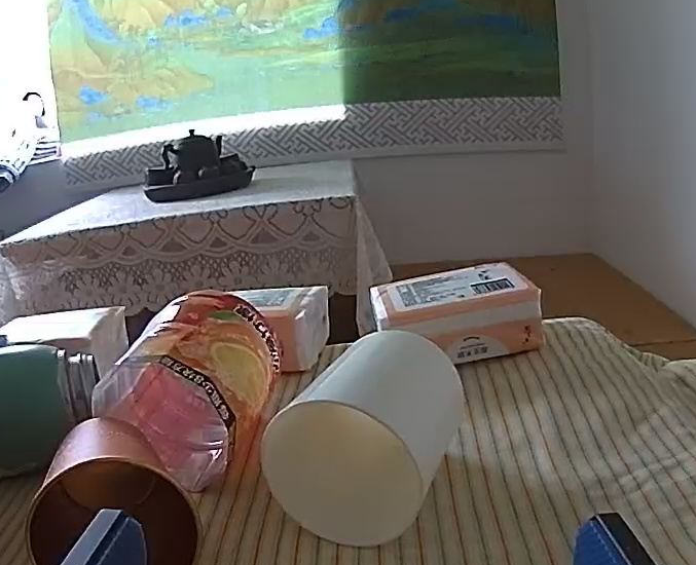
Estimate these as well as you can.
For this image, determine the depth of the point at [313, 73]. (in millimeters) Approximately 1727mm.
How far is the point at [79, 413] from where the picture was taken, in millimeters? 339mm.
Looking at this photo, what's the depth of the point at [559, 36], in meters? It's roughly 1.686m from the lens.
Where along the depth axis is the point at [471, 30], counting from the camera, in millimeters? That's 1689mm.
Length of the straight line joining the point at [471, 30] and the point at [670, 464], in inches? Around 64.1in.
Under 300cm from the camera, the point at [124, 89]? Yes
